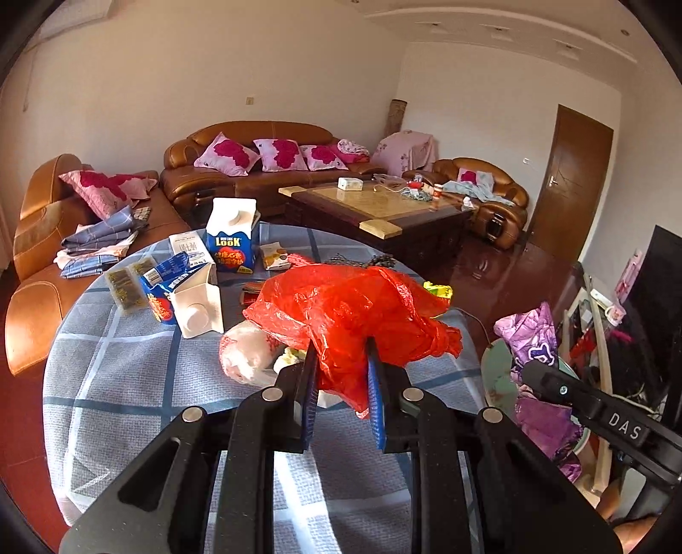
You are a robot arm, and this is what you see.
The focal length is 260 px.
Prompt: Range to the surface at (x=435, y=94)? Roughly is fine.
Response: Around 320 cm.

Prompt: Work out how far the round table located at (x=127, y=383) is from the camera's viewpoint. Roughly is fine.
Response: 19 cm from the camera.

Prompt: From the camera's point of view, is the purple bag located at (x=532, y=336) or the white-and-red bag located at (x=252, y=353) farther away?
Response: The white-and-red bag is further.

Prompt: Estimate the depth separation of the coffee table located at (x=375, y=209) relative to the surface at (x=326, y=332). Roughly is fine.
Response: Just about 121 cm.

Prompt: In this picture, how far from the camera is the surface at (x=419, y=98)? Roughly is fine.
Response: About 341 cm from the camera.

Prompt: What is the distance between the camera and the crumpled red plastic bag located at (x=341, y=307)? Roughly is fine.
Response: Around 12 cm.

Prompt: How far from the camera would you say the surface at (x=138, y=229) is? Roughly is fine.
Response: I'd say 86 cm.

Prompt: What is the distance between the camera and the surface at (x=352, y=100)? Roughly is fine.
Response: Estimated at 312 cm.

